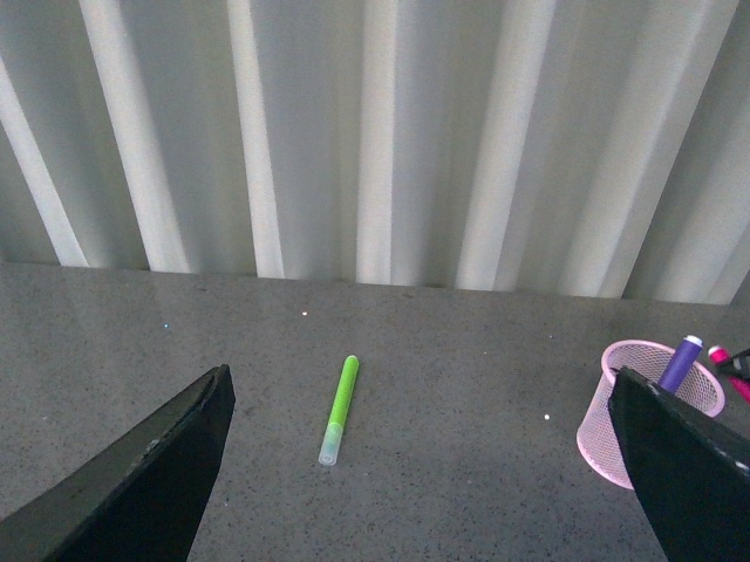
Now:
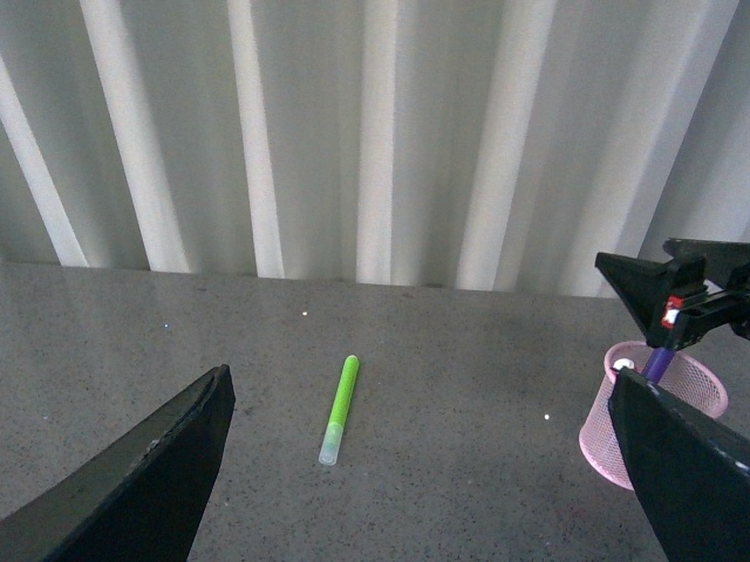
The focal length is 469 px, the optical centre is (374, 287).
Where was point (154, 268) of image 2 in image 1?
[153, 268]
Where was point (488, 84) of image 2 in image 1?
[487, 84]
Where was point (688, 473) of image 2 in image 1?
on the gripper
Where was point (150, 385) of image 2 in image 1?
[150, 386]
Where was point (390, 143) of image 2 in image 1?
[390, 143]
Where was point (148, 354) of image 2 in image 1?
[147, 354]
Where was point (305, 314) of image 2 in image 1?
[305, 314]
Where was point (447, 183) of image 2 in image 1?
[446, 183]
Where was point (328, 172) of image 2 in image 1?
[328, 172]
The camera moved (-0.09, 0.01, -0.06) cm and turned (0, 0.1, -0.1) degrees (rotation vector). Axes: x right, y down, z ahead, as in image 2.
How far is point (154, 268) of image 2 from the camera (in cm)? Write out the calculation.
Same point in image 1: (153, 268)
Lens distortion: small
Without the rotation = (153, 268) rotated by (0, -0.1, 0.1) degrees = (152, 268)
Shift in x = 152 − 154 = -2 px, too small to triangulate
Depth by eye ≈ 68.0 cm
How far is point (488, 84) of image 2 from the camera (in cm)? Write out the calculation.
Same point in image 1: (487, 84)
Lens distortion: small
Without the rotation = (487, 84) rotated by (0, -0.1, 0.1) degrees = (486, 84)
Shift in x = 486 − 488 = -2 px, too small to triangulate
Depth by eye ≈ 54.0 cm
